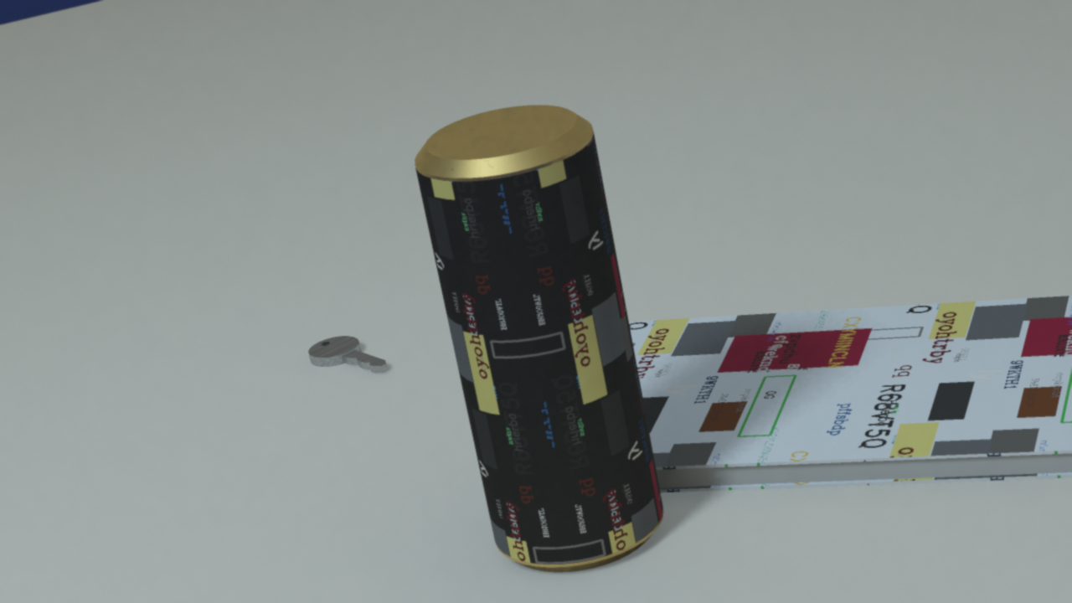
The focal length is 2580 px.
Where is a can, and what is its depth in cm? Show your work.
Location: (541, 336)
Edges: (496, 110), (588, 569)
Size in the image = √((588 − 496)² + (569 − 110)²) = 468 px
Real size ≈ 14.0 cm
Distance = focal length × real size / size in the image = 2580 × 14.0 / 468 = 77.2 cm
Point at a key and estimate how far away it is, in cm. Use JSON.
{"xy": [344, 354], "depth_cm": 96.7}
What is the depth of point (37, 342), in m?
1.048
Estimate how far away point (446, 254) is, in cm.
75.0
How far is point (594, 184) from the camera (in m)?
0.747
